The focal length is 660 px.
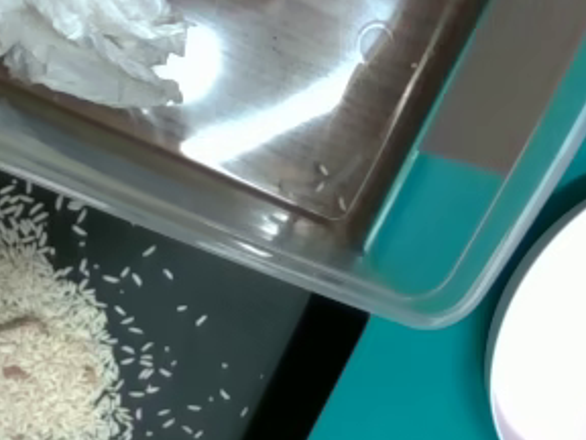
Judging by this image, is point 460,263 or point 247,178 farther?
point 247,178

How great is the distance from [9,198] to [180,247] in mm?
76

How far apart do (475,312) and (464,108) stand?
0.374ft

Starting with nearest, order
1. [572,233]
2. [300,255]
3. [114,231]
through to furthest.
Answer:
[300,255] → [114,231] → [572,233]

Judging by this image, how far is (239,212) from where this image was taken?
11.10 inches

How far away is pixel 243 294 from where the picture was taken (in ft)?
1.004

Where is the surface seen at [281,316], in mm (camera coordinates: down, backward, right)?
(46, -314, -6)

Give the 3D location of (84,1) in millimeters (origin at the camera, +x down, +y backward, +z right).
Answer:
(-71, -212, -68)

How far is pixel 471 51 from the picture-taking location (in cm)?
29.6

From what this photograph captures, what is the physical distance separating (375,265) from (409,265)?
0.022 m

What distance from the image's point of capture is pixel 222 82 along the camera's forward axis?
28.4 cm

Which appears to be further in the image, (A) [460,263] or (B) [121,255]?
(B) [121,255]

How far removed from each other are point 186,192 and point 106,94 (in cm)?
5.0

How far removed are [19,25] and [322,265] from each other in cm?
12.6

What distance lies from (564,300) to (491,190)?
14.2cm

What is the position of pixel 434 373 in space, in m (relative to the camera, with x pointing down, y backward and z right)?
(0.079, -0.346, 0.072)

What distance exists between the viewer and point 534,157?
226 millimetres

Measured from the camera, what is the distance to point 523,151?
0.230 m

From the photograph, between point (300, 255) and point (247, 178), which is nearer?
point (300, 255)

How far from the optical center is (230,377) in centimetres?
31.4

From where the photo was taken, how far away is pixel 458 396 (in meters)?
0.353

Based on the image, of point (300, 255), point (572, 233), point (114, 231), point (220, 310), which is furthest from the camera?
point (572, 233)

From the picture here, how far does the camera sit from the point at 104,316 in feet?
0.946
